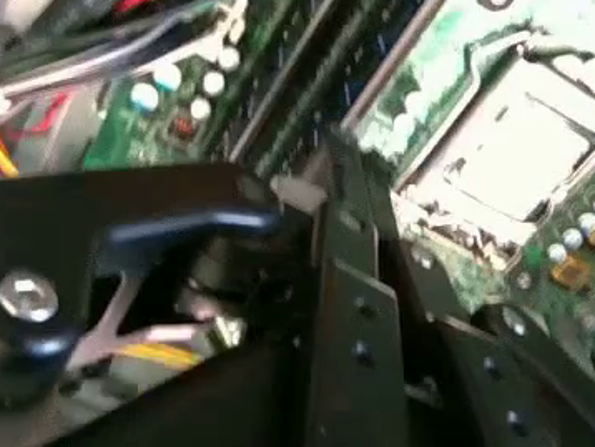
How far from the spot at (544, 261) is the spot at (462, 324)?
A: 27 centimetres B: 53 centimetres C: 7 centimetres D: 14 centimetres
D
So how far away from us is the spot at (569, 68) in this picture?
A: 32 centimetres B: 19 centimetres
B
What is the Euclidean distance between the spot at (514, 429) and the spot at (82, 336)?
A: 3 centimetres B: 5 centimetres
B
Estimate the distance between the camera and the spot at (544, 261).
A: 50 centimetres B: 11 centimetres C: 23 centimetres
C
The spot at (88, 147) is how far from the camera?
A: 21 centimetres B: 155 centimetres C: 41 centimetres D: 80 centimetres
A
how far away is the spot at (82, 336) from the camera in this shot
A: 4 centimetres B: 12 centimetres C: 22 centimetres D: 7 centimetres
D
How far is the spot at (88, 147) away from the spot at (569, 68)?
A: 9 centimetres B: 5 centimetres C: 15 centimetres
C
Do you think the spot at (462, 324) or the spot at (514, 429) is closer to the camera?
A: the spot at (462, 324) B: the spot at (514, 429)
B
